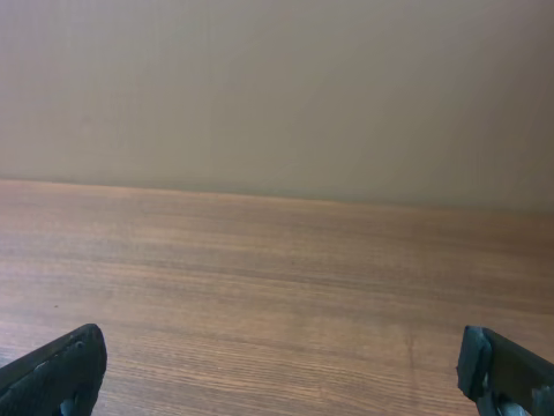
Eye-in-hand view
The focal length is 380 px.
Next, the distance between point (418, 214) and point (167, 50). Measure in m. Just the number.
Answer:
0.465
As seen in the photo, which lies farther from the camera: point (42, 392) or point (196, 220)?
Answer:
point (196, 220)
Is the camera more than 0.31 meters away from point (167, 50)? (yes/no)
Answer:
yes
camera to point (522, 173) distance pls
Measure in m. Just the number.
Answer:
0.565
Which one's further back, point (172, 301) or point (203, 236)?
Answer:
point (203, 236)
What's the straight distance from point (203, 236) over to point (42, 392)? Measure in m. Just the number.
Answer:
0.454
